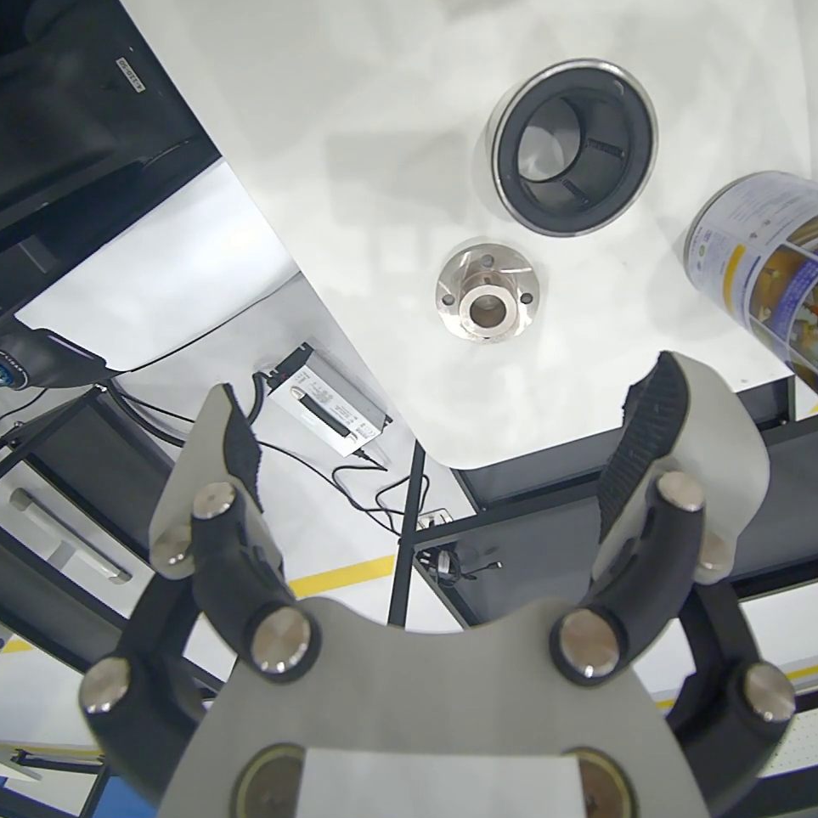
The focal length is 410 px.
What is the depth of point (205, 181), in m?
0.423
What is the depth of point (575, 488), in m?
0.594
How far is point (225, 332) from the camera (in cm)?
88.9
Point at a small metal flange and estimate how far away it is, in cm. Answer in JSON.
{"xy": [486, 290], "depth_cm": 20.1}
